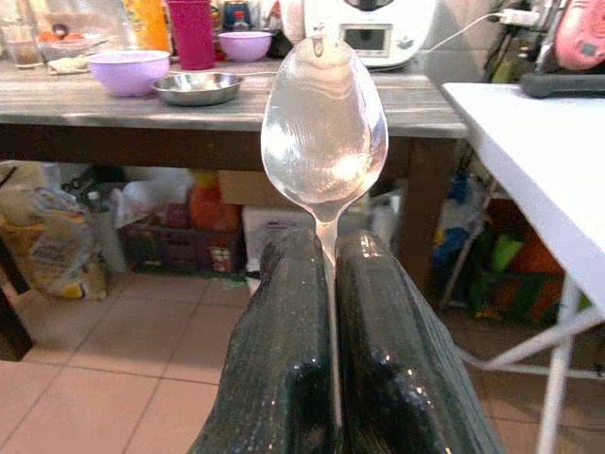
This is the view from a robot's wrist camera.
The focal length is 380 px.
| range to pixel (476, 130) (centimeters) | 56.3 |
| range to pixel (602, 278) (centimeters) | 27.2 |
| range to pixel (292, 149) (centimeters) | 12.0 |
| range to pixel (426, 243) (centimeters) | 65.2 |
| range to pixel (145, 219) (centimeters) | 130.8 |
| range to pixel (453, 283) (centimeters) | 109.8 |
